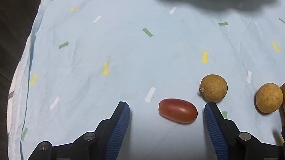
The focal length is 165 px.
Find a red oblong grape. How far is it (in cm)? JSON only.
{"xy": [178, 110], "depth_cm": 11.8}
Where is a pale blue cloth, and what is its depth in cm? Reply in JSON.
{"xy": [141, 55], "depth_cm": 15.8}
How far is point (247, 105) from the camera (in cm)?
12.9
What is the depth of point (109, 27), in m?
0.177
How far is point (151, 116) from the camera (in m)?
0.127
